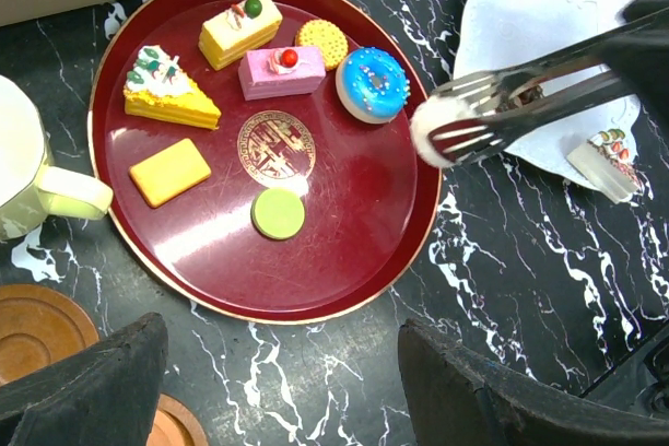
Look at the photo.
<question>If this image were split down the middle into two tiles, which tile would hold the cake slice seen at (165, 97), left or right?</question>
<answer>left</answer>
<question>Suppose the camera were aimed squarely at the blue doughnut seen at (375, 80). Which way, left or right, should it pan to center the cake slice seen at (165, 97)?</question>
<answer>left</answer>
